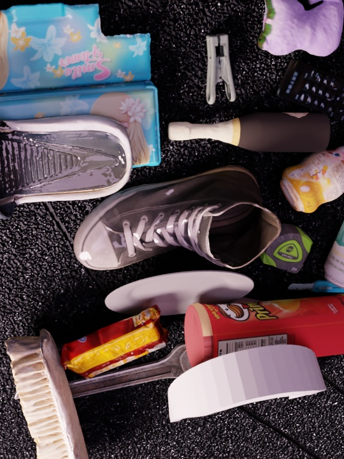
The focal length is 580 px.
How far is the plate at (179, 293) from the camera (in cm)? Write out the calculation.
Endpoints: (104, 304), (253, 282)
True span ≈ 18.0 cm
Apparent span = √((253 − 104)² + (304 − 282)²) = 151 px
Distance from the camera = focal length × true span ÷ apparent span = 580 × 18.0 ÷ 151 = 69.1 cm
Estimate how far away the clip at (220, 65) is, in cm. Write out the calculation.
Endpoints: (221, 33), (229, 101)
True span ≈ 7.6 cm
Apparent span = √((229 − 221)² + (101 − 33)²) = 68 px
Distance from the camera = focal length × true span ÷ apparent span = 580 × 7.6 ÷ 68 = 64.8 cm
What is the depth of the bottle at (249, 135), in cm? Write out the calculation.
Endpoints: (168, 130), (330, 133)
True span ≈ 18.8 cm
Apparent span = √((330 − 168)² + (133 − 130)²) = 162 px
Distance from the camera = focal length × true span ÷ apparent span = 580 × 18.8 ÷ 162 = 67.3 cm
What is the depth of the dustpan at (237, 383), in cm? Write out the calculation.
Endpoints: (167, 394), (319, 364)
True span ≈ 19.6 cm
Apparent span = √((319 − 167)² + (394 − 364)²) = 155 px
Distance from the camera = focal length × true span ÷ apparent span = 580 × 19.6 ÷ 155 = 73.3 cm
